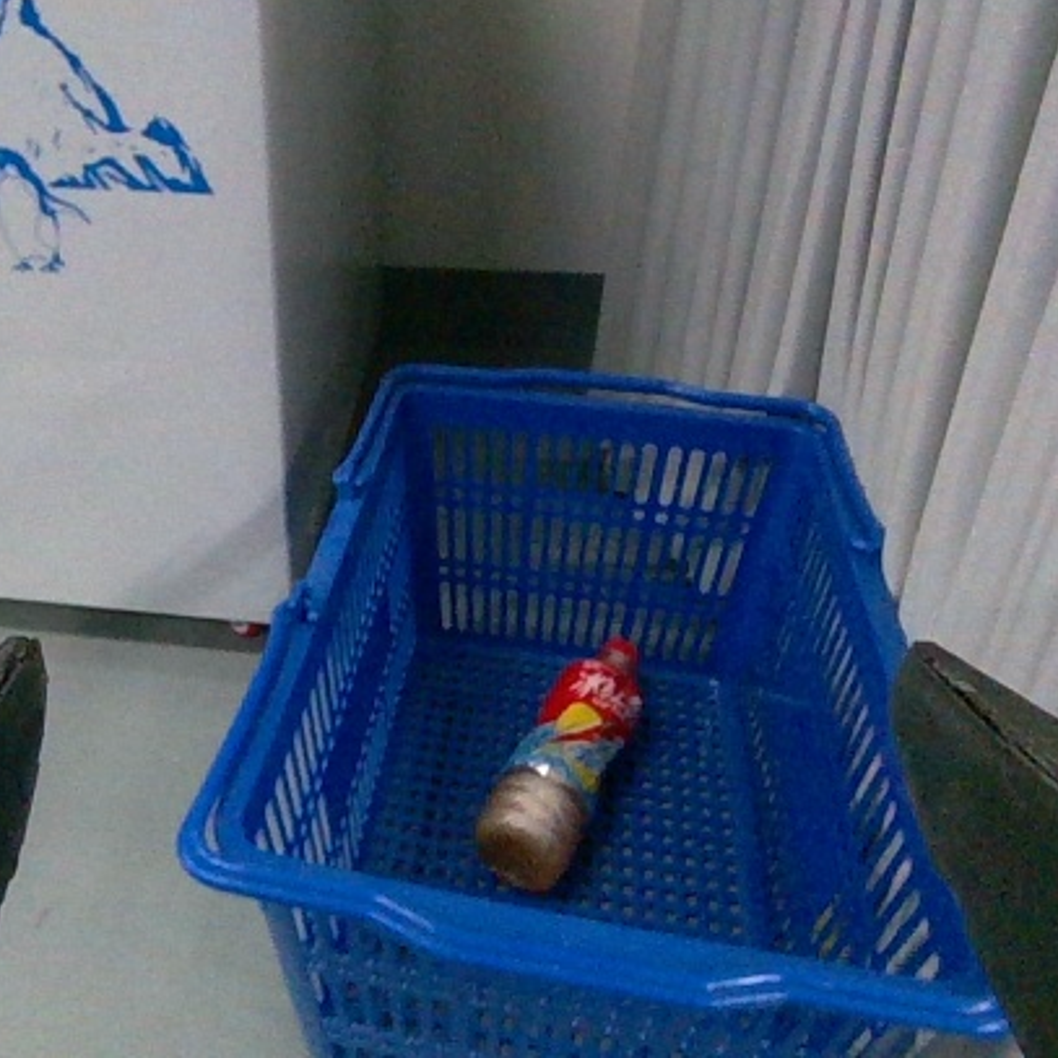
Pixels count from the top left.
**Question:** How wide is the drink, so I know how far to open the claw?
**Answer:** 5.2 cm

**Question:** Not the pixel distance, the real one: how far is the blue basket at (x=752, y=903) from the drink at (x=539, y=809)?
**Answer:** 14.2 cm

